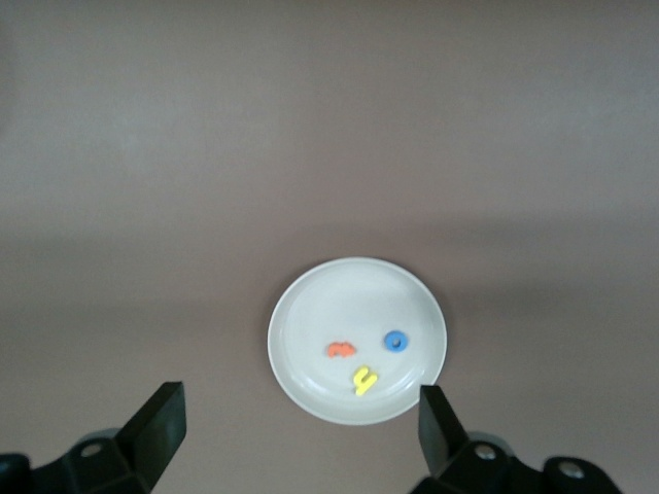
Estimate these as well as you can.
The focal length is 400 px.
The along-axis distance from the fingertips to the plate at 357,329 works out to 28.9 centimetres.
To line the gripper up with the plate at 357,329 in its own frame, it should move 4.3 centimetres to the right and 6.8 centimetres down.
